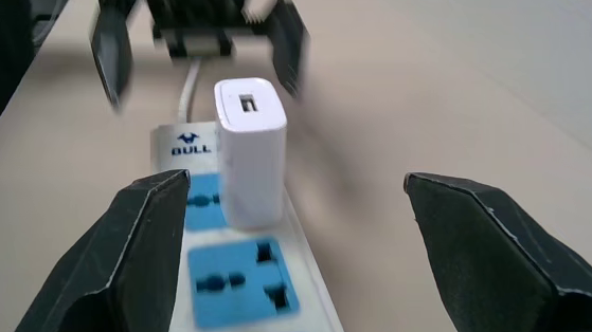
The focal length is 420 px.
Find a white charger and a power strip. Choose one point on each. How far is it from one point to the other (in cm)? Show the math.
White charger: pixel (251, 114), depth ≈ 17.0 cm
Power strip: pixel (251, 288), depth ≈ 16.0 cm
Difference in the image plane ≈ 6.7 cm
Depth difference = 17.0 − 16.0 = 1.0 cm
Total distance = √(difference in the image plane² + depth difference²) = √(6.7² + 1.0²) = 6.8 cm
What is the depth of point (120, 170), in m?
0.237
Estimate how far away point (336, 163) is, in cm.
26.5
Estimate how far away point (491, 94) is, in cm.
36.7
